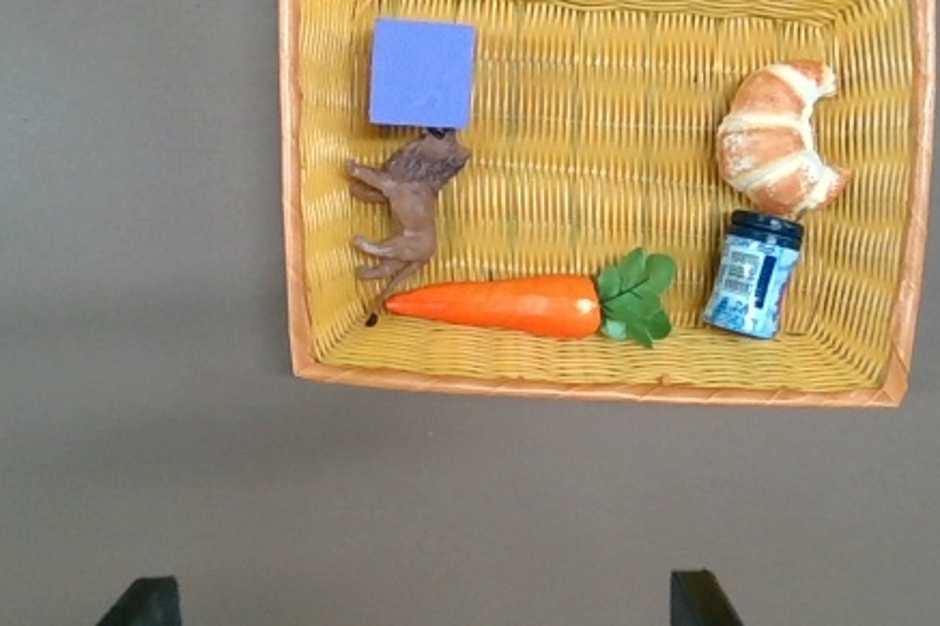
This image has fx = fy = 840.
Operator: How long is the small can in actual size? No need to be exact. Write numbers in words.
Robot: seventy-nine millimetres
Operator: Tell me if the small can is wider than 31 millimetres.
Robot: yes
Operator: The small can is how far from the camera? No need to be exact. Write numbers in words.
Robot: five hundred twenty-nine millimetres
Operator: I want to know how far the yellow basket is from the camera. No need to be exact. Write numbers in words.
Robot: five hundred fifty-three millimetres
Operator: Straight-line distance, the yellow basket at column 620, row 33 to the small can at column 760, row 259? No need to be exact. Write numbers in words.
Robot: one hundred seventy-five millimetres
